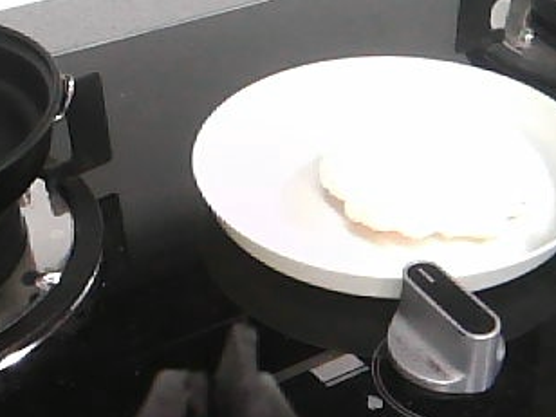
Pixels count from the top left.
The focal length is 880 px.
At what distance from the camera does the surface at (374,352) appear?

Close to 34.3 cm.

Say which is more distant from the camera: the surface at (2,396) or the surface at (233,179).

The surface at (233,179), by depth.

Is the surface at (114,2) in front of the surface at (87,148), as seen from the camera? Answer yes or no.

no

Checking: how far is the surface at (493,109) from my camera right now?

Depth: 45.8 cm.

What is the direct line distance between the surface at (493,109) and the surface at (374,352)?

Estimated: 17.2 cm.

From where this photo was taken, how far away is the surface at (517,311)?

That's 35.9 cm.

Quick check: how far is the surface at (87,148) from the surface at (517,311)?

My estimate is 20.8 cm.

